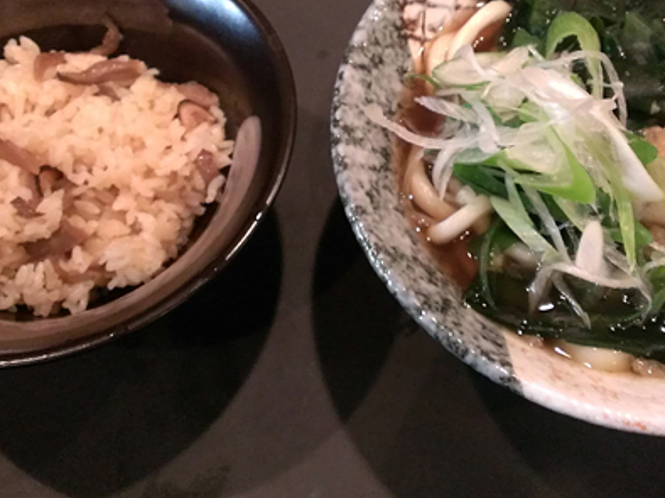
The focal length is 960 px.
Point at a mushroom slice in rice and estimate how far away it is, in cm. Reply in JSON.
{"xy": [105, 73], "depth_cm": 27.1}
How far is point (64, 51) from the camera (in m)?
0.284
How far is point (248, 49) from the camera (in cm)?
25.7
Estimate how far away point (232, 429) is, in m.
0.248
